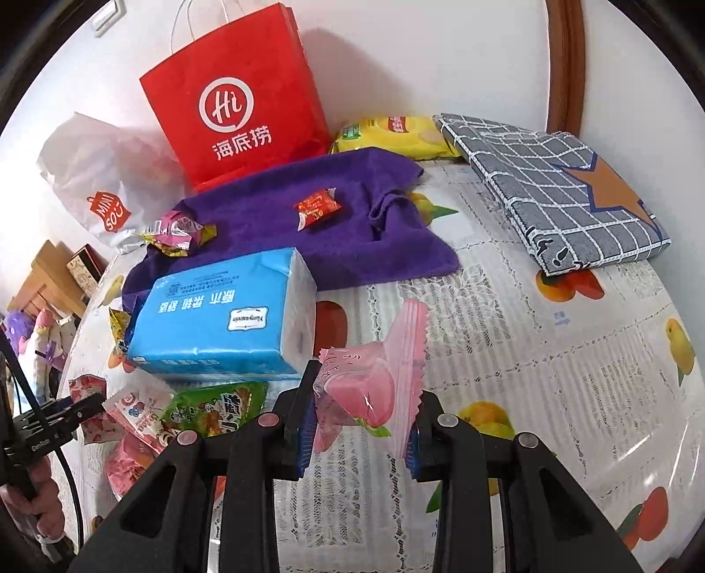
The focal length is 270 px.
Input: Distance of the purple towel at (343, 229) from the lens?
Output: About 26.9 centimetres
Input: How far does the yellow chip bag at (391, 136) lie from the point of view of this shot?
Output: About 34.1 centimetres
Input: What's the spatial distance between the grey checked cloth at (559, 189) and the red paper bag at (237, 106)?
Output: About 42.6 centimetres
Input: Check which of the spot at (452, 430) and the spot at (194, 346) is farther from the camera.
Output: The spot at (194, 346)
Input: Which is closer to where the photo was taken from, the red paper bag at (237, 106) or the spot at (502, 130)?
Output: The red paper bag at (237, 106)
Input: How far away does the small red candy at (317, 205) sit from the point where this was shot?
Output: About 27.7 centimetres
Input: What is the true 3D distance from the small red candy at (317, 205) to the spot at (502, 130)?
Output: About 35.6 centimetres
Input: Give me the depth of the pink snack packet at (379, 374).
Output: About 8.9 centimetres
